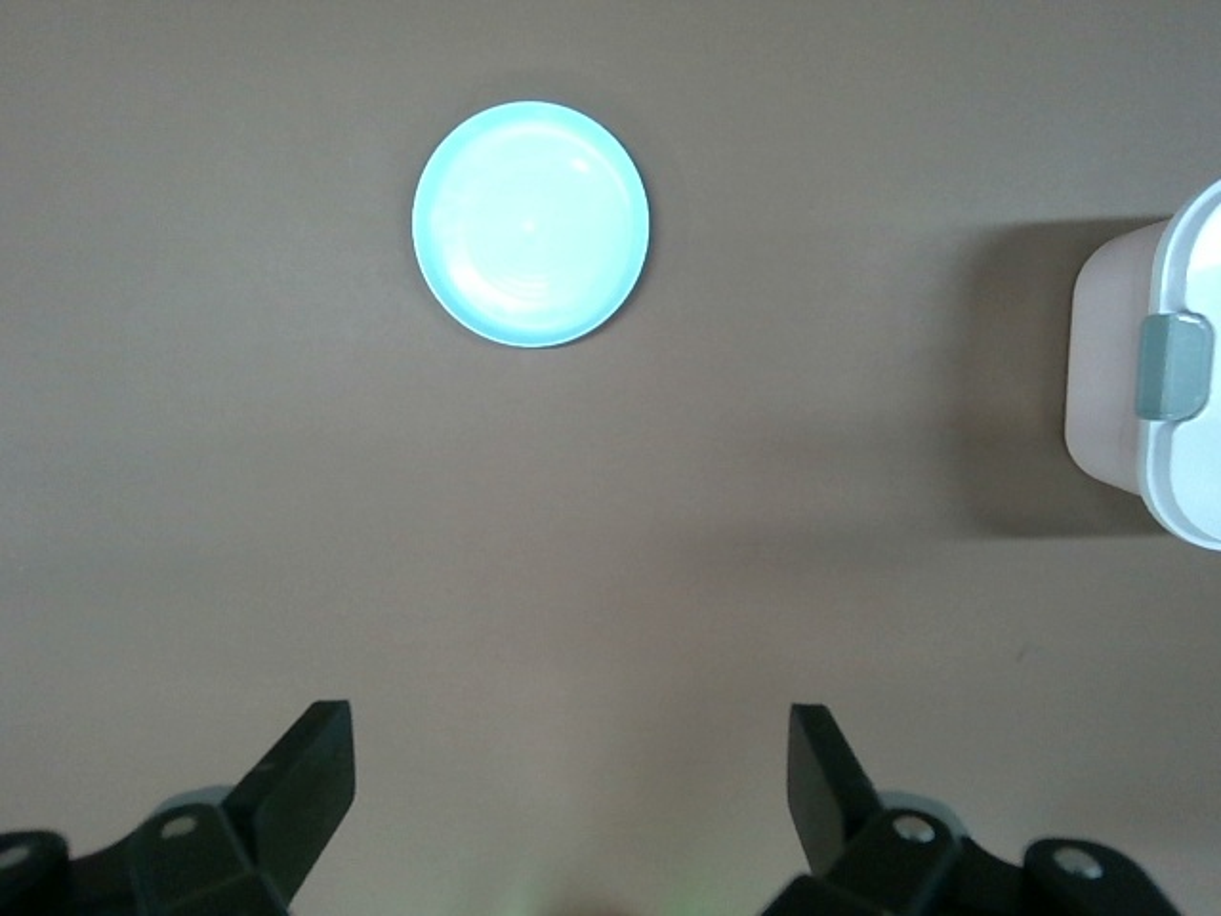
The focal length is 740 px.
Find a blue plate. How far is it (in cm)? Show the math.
Location: (531, 205)
Edge pixels: (530, 102), (530, 346)
Size in the image = 346 - 102 = 244 px
True size ≈ 18.6 cm
Depth = focal length × true size / size in the image = 740 × 18.6 / 244 = 56.4 cm
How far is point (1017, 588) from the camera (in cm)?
62.9
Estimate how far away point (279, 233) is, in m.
0.598
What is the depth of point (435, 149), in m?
0.585
